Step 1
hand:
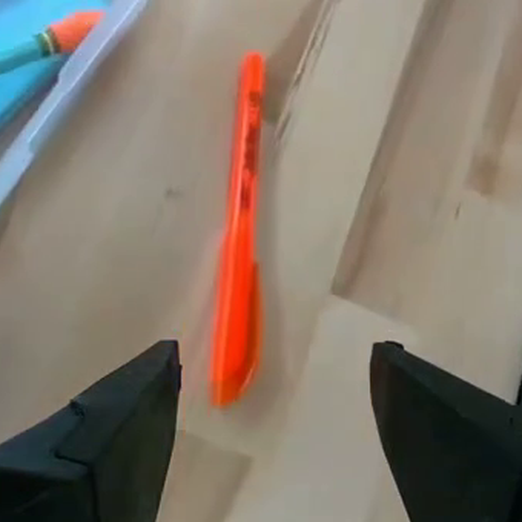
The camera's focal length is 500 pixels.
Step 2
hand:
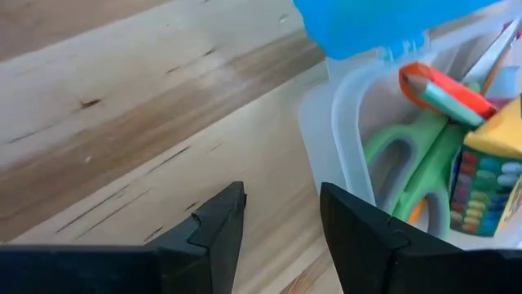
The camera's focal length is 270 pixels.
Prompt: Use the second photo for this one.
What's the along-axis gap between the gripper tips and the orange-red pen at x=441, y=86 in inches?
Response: The orange-red pen at x=441, y=86 is 1.1 inches ahead.

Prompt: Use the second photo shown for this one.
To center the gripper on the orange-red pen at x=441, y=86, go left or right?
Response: Looks like right.

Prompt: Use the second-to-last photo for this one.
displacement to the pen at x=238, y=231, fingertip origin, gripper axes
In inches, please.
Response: The pen at x=238, y=231 is 0.4 inches to the left, 0.4 inches up and 3.4 inches forward.

